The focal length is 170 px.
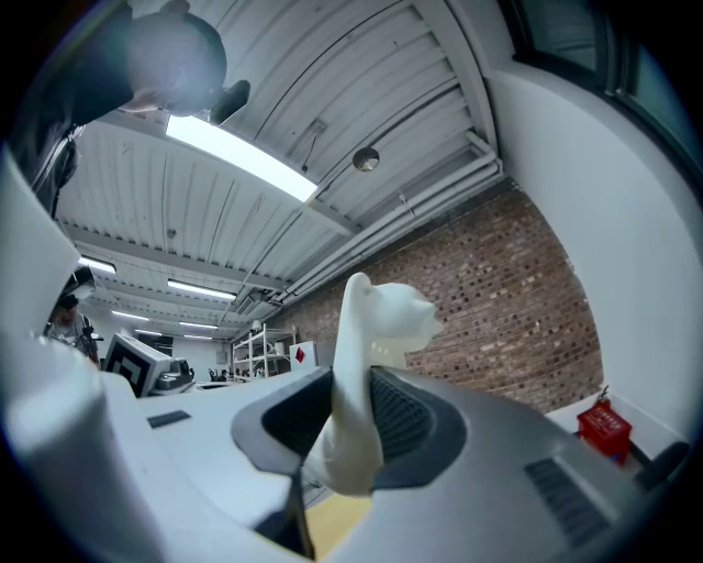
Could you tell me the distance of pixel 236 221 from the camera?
5.339 feet

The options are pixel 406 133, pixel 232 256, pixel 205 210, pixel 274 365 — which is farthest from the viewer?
pixel 274 365

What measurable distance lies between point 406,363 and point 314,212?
1.810 meters

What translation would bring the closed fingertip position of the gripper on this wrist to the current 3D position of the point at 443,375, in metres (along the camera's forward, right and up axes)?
(1.209, 0.838, -0.785)

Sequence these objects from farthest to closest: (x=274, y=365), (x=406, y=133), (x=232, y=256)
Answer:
(x=274, y=365)
(x=232, y=256)
(x=406, y=133)

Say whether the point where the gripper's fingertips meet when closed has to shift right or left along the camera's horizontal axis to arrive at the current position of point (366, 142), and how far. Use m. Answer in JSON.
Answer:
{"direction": "right", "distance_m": 0.117}

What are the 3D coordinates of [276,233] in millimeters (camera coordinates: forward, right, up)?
(1971, -994, 662)

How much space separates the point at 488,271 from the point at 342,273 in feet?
6.068

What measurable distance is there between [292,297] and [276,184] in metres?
2.126

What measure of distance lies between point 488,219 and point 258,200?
91.05 inches

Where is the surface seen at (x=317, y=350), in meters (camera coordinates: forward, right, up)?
(1.738, -0.391, -0.719)

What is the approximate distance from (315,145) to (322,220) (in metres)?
0.739

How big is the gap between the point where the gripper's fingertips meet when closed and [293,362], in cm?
208.6

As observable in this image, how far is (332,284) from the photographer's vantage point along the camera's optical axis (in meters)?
2.575

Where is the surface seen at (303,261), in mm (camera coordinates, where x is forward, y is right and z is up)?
(2665, -825, 396)

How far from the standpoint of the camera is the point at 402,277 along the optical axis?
1818 mm

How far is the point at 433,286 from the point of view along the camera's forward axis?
1566 millimetres

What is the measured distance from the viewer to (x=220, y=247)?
1.919 meters

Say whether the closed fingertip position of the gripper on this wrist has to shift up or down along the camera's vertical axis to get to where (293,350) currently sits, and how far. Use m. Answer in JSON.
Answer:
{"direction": "down", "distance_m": 0.741}

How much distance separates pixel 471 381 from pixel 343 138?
2.324 m

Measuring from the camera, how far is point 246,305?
3182 millimetres

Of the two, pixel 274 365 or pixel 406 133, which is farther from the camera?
pixel 274 365

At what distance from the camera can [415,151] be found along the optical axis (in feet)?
4.147

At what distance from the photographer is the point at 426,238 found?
170.8cm

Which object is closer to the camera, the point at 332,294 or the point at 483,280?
the point at 483,280

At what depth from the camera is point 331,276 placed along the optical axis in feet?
8.083
